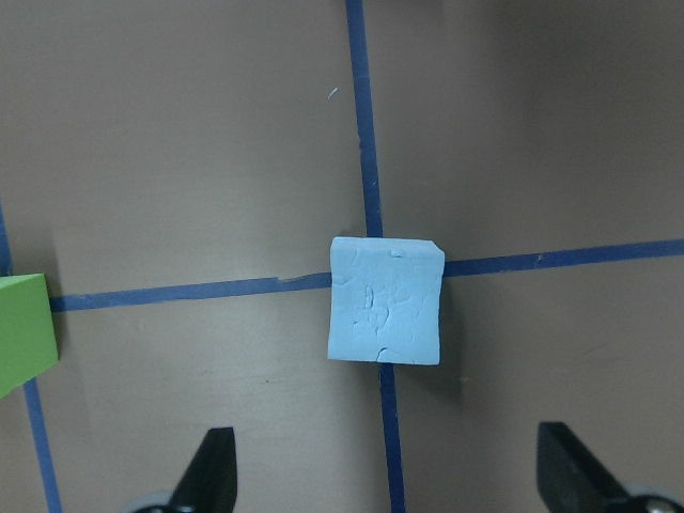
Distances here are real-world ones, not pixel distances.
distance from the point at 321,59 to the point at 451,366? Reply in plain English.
~20.7cm

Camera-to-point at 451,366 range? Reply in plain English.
The depth is 32.1cm.

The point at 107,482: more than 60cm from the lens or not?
no

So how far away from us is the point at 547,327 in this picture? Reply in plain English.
About 31.4cm from the camera.

